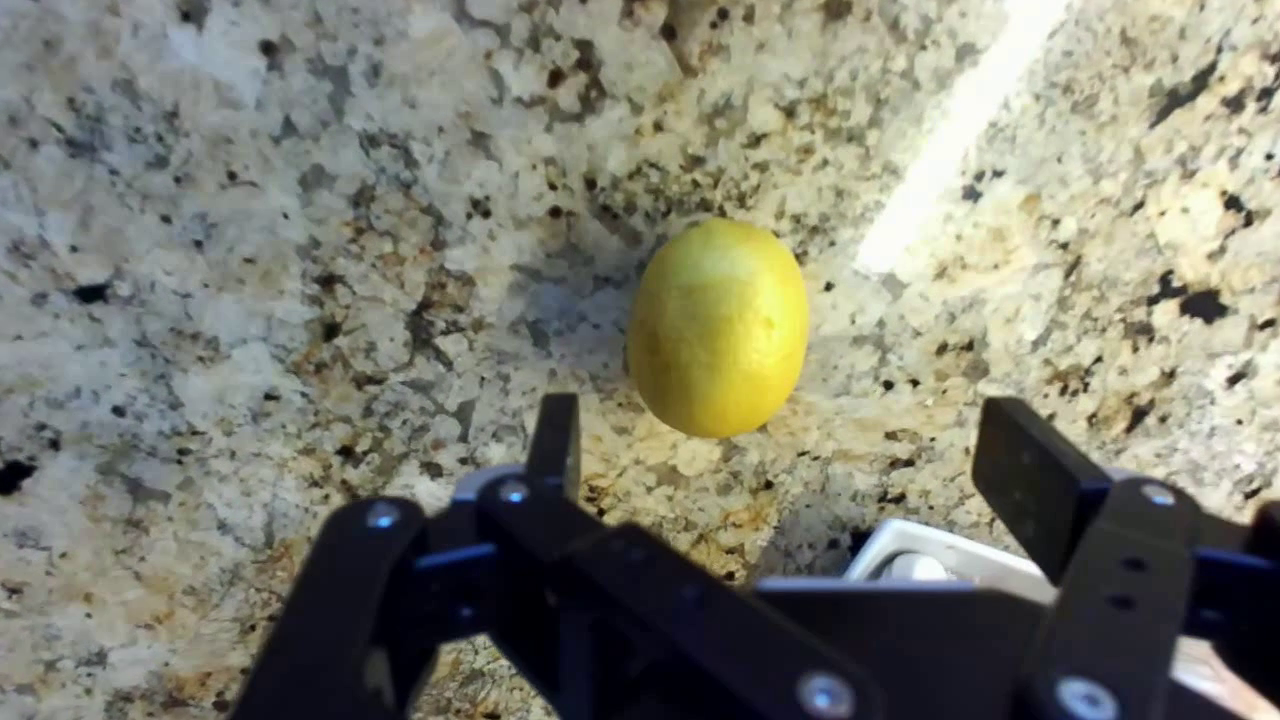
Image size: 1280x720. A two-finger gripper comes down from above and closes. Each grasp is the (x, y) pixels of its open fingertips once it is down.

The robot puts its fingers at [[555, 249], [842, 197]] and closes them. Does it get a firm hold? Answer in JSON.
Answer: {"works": false, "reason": "slips"}

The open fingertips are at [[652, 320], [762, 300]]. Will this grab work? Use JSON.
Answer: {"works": false, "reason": "too_narrow"}

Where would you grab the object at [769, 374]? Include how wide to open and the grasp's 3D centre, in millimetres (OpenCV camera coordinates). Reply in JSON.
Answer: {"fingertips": [[596, 384], [824, 246]], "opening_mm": 83, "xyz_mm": [20, -14, 230]}

